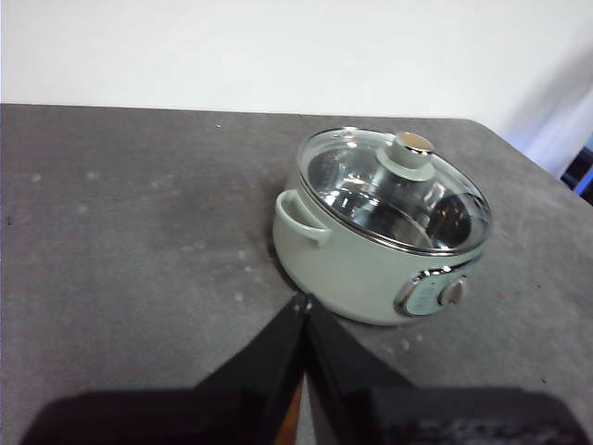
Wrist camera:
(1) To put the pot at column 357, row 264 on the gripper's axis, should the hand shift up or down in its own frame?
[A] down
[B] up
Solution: A
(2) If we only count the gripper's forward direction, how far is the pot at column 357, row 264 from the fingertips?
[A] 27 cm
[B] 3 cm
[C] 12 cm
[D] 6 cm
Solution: A
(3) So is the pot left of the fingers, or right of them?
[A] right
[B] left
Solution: A
